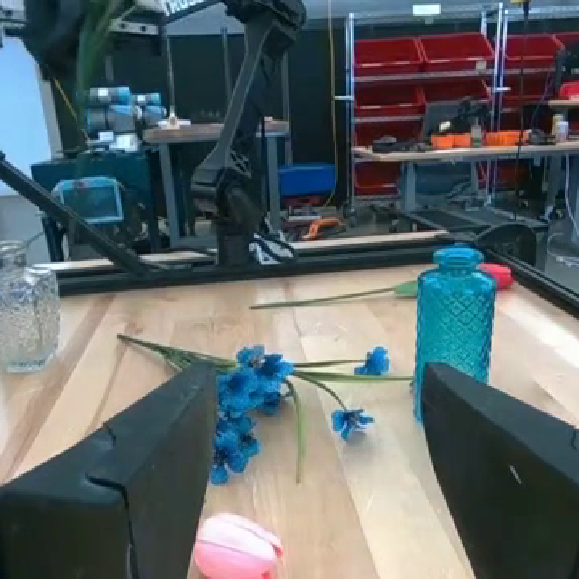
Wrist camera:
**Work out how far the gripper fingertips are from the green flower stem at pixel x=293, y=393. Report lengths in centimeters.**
34.2cm

